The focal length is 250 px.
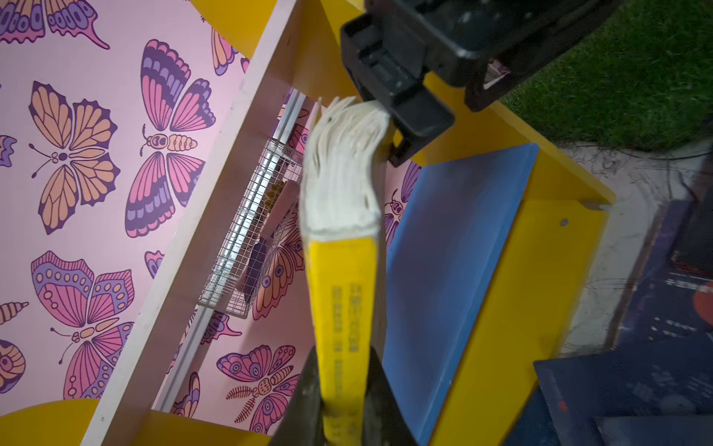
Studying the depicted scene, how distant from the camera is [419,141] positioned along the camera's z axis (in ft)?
0.37

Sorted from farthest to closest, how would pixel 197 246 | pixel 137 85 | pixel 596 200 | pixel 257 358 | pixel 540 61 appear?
pixel 257 358
pixel 137 85
pixel 596 200
pixel 197 246
pixel 540 61

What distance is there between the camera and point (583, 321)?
0.28 metres

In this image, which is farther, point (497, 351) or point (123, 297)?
point (123, 297)

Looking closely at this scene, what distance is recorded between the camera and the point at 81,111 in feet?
1.55

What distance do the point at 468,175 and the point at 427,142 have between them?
252mm

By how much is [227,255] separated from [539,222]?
1.809ft

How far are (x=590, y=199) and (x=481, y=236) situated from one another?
168 millimetres

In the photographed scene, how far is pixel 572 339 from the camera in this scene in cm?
28.3

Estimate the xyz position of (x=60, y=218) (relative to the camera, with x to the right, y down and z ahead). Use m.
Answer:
(-0.544, 0.000, 0.478)

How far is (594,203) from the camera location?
1.011 feet

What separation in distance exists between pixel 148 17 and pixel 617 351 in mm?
830

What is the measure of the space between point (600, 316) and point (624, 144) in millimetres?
197

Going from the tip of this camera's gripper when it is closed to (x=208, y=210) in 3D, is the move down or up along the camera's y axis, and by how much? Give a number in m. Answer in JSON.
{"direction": "up", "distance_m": 0.056}

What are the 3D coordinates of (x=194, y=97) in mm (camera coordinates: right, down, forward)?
(-312, -236, 521)

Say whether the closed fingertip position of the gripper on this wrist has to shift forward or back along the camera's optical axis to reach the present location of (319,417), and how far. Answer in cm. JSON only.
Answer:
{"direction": "back", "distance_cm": 3.8}

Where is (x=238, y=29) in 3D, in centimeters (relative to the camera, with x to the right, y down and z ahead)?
(-12.4, -20.7, 29.3)

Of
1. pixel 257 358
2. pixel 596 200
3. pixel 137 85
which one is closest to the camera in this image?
pixel 596 200

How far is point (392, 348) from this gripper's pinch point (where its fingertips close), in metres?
0.26

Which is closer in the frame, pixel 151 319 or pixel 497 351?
pixel 151 319

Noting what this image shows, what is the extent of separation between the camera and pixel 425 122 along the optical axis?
0.363 feet

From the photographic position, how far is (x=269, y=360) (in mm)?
594

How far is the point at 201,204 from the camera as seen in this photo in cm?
18.3

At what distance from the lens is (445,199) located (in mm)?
353

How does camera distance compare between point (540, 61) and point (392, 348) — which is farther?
point (392, 348)

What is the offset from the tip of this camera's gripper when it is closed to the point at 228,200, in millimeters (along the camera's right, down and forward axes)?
(-113, -66, 149)

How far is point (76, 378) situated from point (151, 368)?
0.49 m
